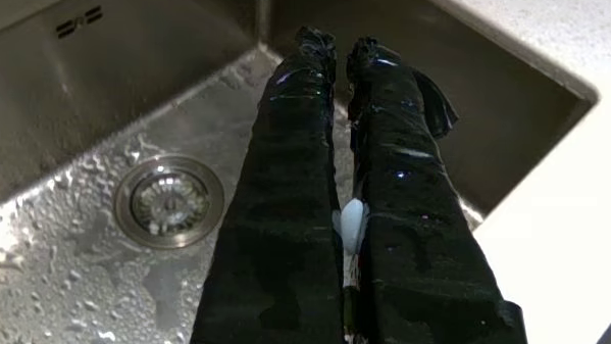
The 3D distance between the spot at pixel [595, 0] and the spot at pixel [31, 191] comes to 58.3 centimetres.
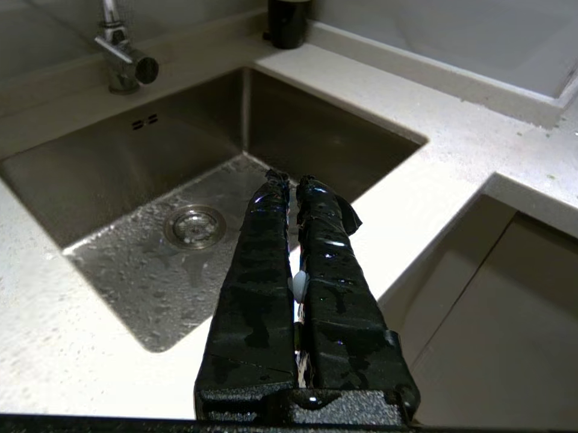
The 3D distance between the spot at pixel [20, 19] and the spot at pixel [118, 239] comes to 36.6 centimetres.
